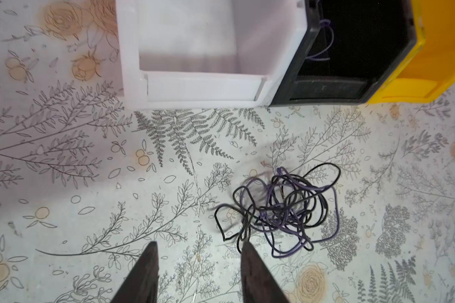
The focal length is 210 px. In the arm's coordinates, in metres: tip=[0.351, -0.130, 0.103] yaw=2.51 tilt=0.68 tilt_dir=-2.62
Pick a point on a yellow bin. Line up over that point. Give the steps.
Yellow bin: pixel (451, 39)
Going straight down, the gripper lands at: (170, 209)
Offset right in the picture: about 0.299 m
Offset up in the picture: about 0.160 m
Picture right, in the arm's axes = (cos(yaw), sin(yaw)) = (cos(2.51), sin(2.51)) = (-0.807, 0.590)
Picture up, in the arm's axes = (-sin(yaw), cos(yaw)) = (-0.590, -0.807)
Move = offset right * picture right + offset up * picture up = 0.299 * (-0.807, 0.590) + 0.160 * (-0.590, -0.807) = (-0.336, 0.047) m
Goal = tip + move = (0.351, -0.130) + (-0.336, 0.047) = (0.015, -0.083) m
Length of the move = sqrt((-0.336)^2 + 0.047^2) = 0.339 m
Already lined up (within 0.02 m)? 0.339 >= 0.02, so no
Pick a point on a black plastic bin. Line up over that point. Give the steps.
Black plastic bin: pixel (365, 3)
Going straight down, the gripper lands at: (170, 209)
Offset right in the picture: about 0.177 m
Offset up in the picture: about 0.179 m
Picture right, in the arm's axes = (cos(yaw), sin(yaw)) = (cos(2.51), sin(2.51)) = (-0.807, 0.590)
Picture up, in the arm's axes = (-sin(yaw), cos(yaw)) = (-0.590, -0.807)
Move = offset right * picture right + offset up * picture up = 0.177 * (-0.807, 0.590) + 0.179 * (-0.590, -0.807) = (-0.248, -0.040) m
Goal = tip + move = (0.351, -0.130) + (-0.248, -0.040) = (0.103, -0.170) m
Length of the move = sqrt((-0.248)^2 + (-0.040)^2) = 0.251 m
Already lined up (within 0.02 m)? 0.251 >= 0.02, so no
